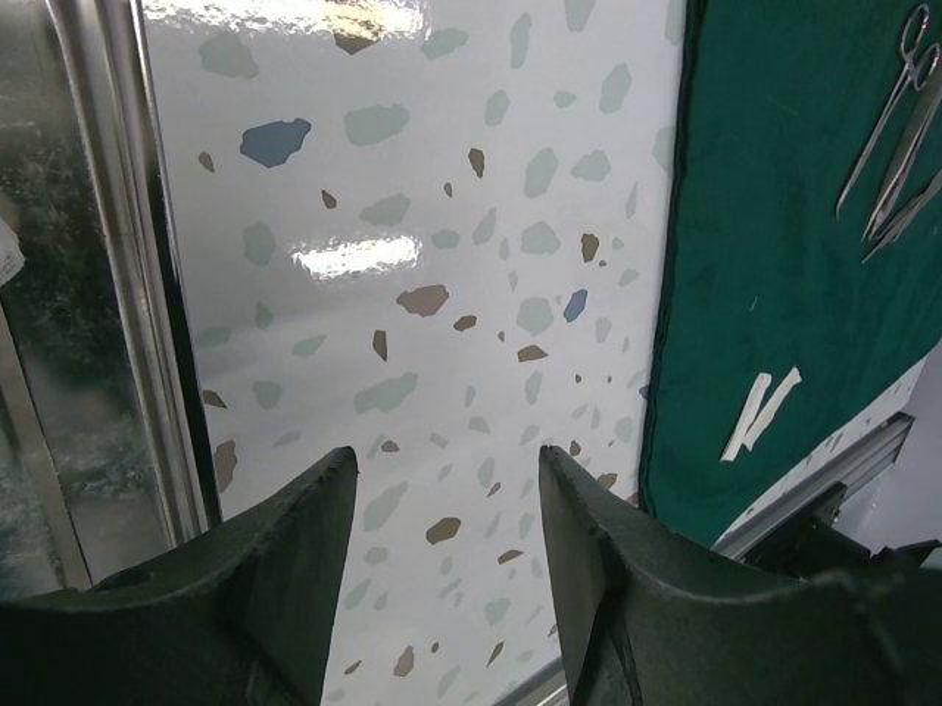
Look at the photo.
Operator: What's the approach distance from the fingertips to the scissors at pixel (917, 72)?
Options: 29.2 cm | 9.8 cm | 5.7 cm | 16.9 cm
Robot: 29.2 cm
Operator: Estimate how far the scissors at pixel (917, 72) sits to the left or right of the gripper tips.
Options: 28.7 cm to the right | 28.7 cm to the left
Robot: 28.7 cm to the right
